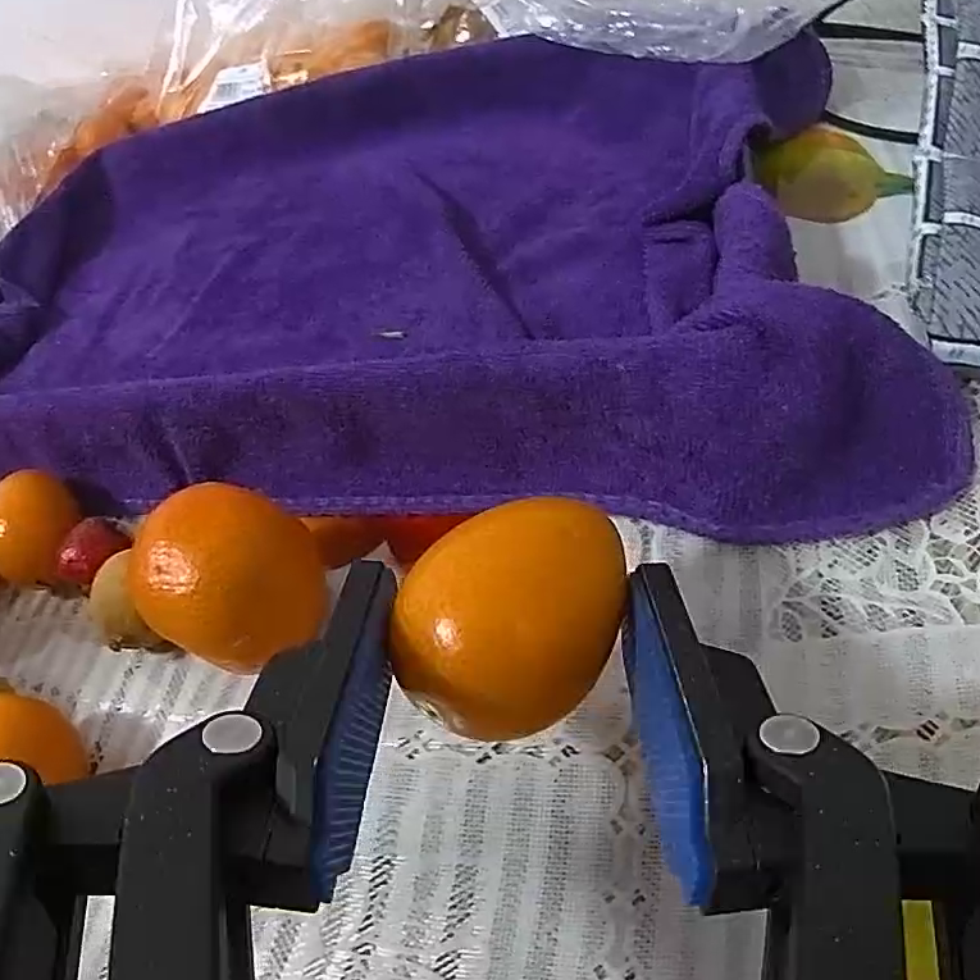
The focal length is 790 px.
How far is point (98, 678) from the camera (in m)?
0.171
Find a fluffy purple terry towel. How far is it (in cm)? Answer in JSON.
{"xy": [418, 294], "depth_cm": 24.3}
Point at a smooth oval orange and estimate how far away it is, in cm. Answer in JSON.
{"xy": [507, 612], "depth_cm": 10.2}
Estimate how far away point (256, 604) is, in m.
0.144
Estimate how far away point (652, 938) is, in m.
0.103
